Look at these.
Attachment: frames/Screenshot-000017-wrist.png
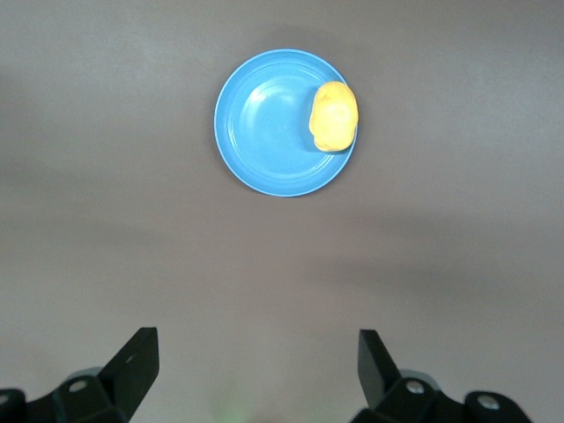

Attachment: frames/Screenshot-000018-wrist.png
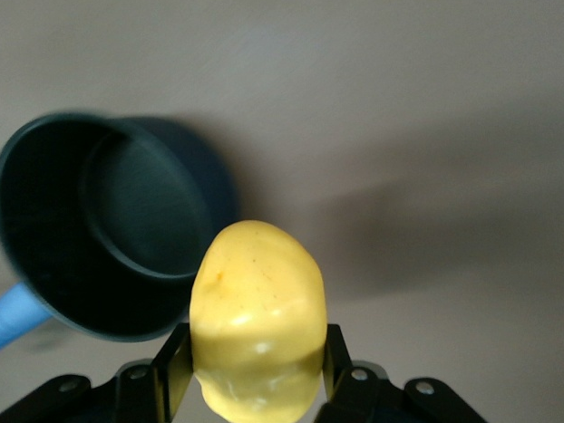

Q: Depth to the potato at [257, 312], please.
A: Approximately 13.0 cm
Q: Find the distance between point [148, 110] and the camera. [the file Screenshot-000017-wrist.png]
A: Approximately 49.6 cm
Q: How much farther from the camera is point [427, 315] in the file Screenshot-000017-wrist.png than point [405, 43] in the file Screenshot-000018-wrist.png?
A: 31.9 cm
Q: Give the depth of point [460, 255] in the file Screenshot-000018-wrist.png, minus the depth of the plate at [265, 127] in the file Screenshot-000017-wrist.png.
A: -21.4 cm
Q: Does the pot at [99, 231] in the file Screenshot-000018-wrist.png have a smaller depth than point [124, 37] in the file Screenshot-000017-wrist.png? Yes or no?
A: Yes
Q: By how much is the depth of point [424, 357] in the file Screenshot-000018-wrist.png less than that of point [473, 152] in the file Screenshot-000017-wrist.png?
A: 18.9 cm
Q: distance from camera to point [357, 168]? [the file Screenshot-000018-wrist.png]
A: Approximately 27.8 cm
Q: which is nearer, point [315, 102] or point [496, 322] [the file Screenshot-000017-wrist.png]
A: Point [315, 102]
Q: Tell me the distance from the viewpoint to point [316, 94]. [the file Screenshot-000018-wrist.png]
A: Approximately 27.0 cm
